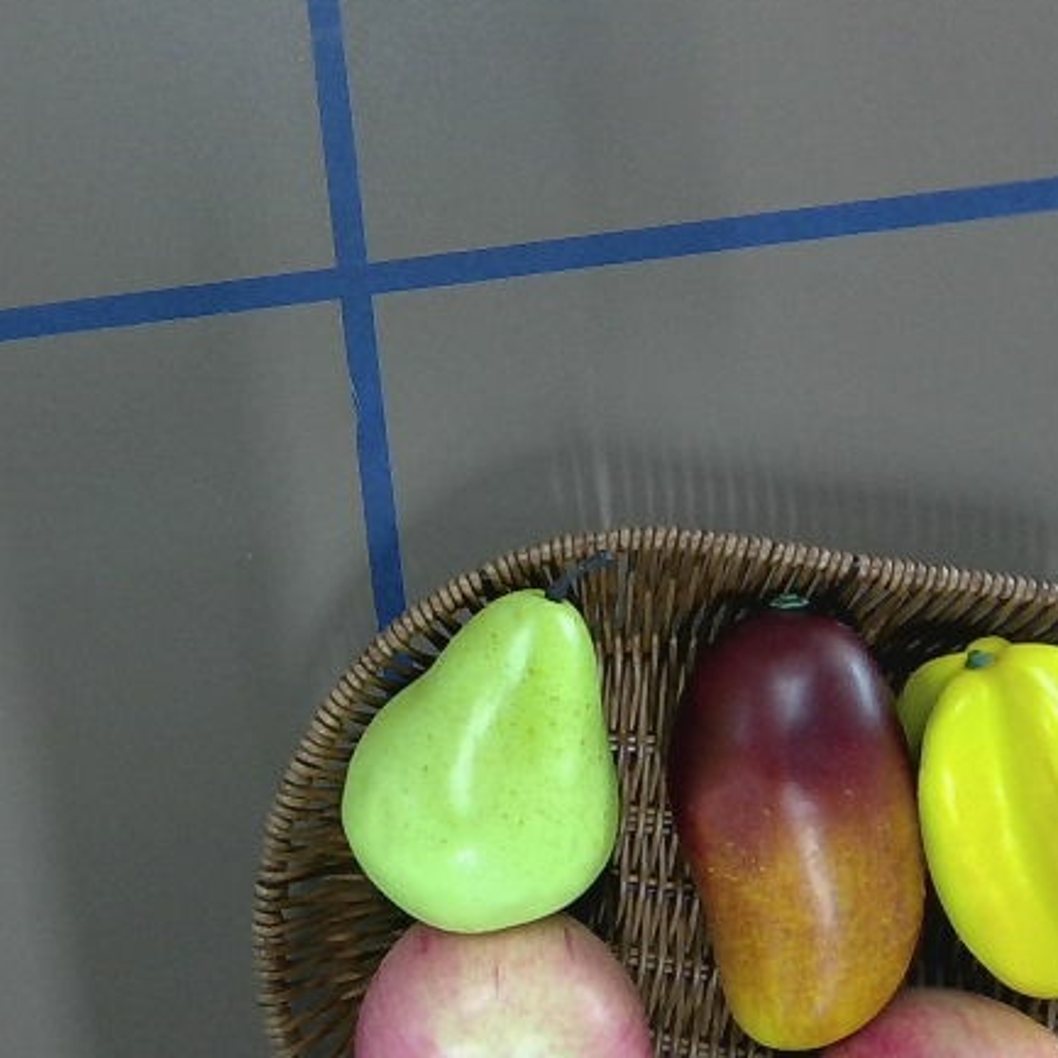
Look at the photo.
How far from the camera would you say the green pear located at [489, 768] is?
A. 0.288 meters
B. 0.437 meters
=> A
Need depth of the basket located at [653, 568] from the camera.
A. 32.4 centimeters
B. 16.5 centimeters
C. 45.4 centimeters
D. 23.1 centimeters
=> A
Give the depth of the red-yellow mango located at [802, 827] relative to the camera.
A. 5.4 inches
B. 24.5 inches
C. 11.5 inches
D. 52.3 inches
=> C
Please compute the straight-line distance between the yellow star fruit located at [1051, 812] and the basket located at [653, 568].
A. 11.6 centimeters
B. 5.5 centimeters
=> A
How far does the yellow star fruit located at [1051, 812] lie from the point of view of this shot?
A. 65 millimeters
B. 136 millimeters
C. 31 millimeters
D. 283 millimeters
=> D
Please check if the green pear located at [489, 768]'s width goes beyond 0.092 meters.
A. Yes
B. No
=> B
